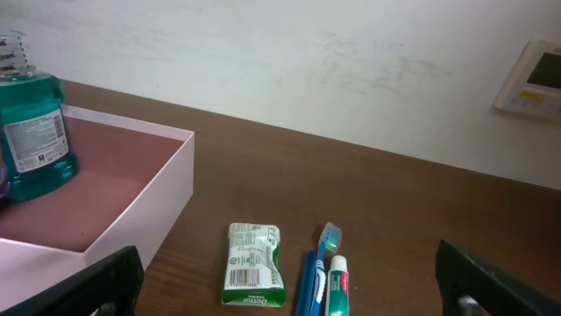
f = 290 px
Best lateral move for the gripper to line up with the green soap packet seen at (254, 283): left.
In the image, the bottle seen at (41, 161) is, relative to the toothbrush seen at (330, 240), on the left.
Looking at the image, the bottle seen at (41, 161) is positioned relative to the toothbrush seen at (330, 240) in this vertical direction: up.
